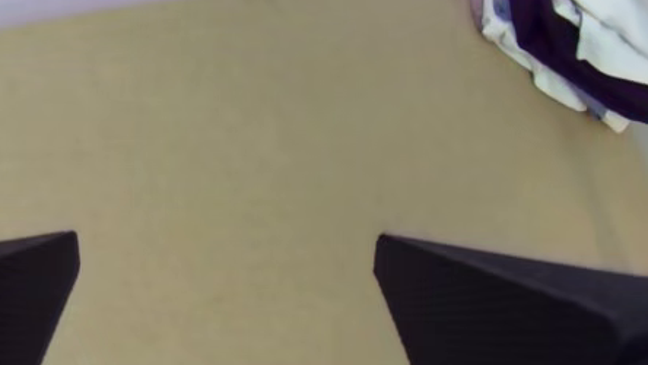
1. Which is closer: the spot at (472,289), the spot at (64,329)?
The spot at (472,289)
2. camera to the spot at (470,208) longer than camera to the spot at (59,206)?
Yes
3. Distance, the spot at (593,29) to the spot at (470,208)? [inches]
~11.9 inches
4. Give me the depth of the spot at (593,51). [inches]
~23.8 inches
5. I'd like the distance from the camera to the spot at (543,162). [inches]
~25.8 inches
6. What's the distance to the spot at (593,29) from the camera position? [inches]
~23.5 inches
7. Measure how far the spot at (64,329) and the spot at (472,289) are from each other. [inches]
~14.6 inches
